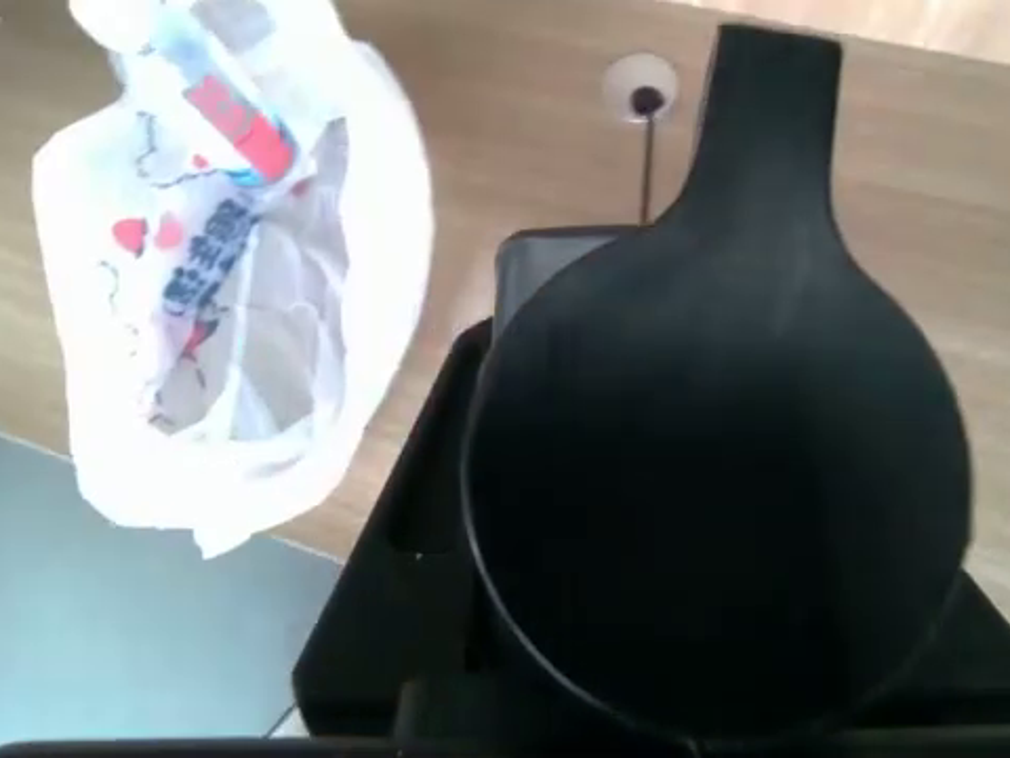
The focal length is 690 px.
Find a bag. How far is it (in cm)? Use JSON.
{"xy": [228, 295], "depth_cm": 51.5}
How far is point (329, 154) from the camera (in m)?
0.518
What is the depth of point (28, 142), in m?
0.567
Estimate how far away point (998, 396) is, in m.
0.433
